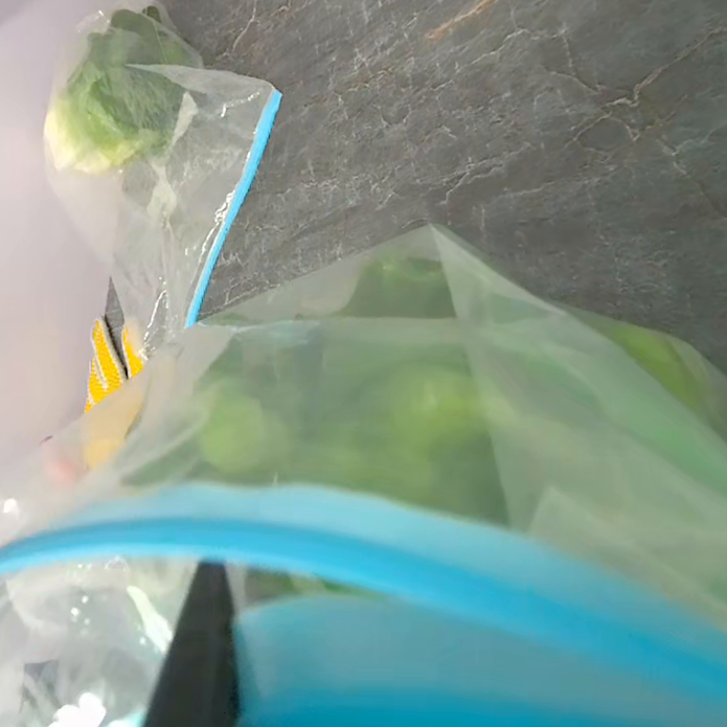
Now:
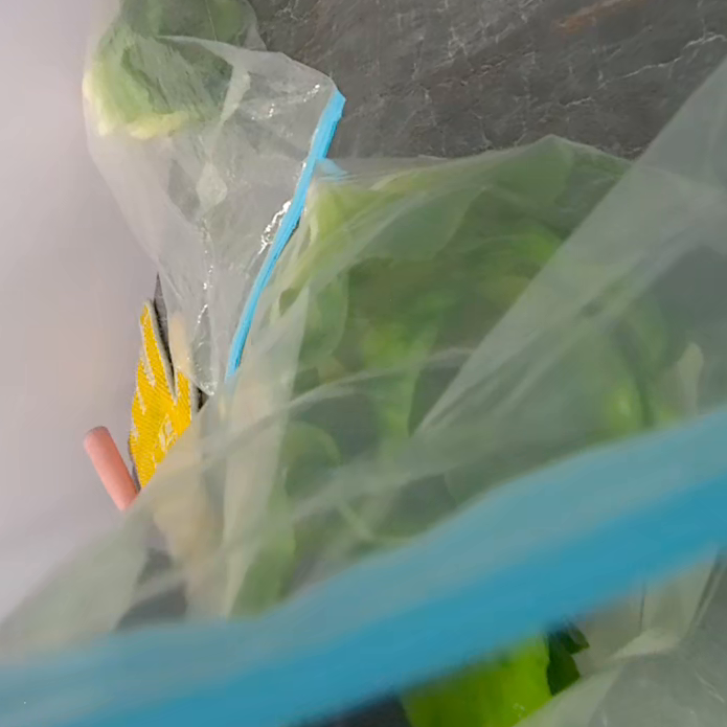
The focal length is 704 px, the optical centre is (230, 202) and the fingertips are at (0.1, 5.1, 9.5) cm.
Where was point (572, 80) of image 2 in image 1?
[439, 71]
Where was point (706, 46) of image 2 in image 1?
[517, 37]
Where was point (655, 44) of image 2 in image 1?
[488, 40]
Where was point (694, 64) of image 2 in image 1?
[511, 48]
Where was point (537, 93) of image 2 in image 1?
[416, 83]
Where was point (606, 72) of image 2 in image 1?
[460, 63]
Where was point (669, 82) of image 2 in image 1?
[498, 62]
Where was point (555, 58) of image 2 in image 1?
[427, 58]
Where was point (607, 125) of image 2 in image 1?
[462, 96]
